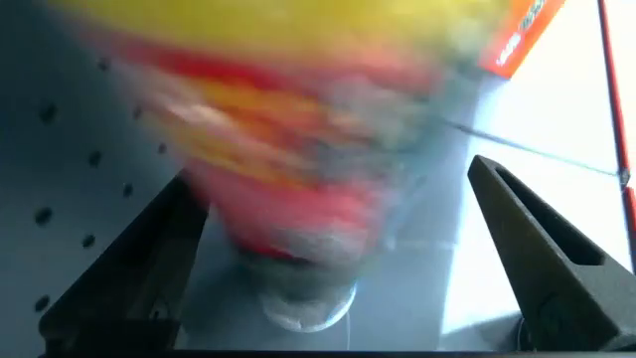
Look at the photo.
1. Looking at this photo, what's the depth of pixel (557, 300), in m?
0.079 meters
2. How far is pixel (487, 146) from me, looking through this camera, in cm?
25.5 centimeters
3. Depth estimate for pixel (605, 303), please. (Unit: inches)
2.7 inches
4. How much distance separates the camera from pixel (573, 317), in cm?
7.4 centimeters
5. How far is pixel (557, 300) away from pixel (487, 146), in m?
0.200 meters
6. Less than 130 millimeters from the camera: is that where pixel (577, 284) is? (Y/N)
Y
